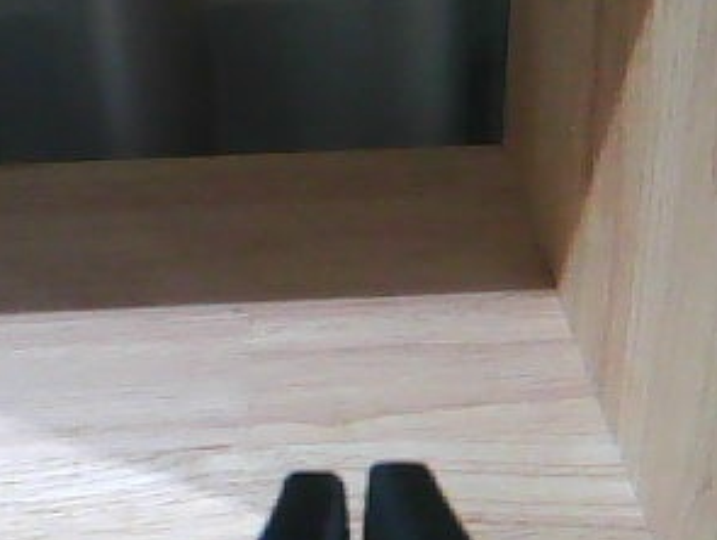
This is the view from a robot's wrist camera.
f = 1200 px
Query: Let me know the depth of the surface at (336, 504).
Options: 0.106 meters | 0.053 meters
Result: 0.106 meters
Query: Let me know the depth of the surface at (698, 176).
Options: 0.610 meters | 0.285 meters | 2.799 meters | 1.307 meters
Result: 0.285 meters
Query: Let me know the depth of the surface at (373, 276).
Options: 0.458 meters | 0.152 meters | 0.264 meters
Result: 0.458 meters
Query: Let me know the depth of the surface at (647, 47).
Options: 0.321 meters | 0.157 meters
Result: 0.321 meters
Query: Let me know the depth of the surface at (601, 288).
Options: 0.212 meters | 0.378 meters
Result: 0.378 meters
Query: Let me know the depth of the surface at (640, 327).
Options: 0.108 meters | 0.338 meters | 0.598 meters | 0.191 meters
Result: 0.338 meters
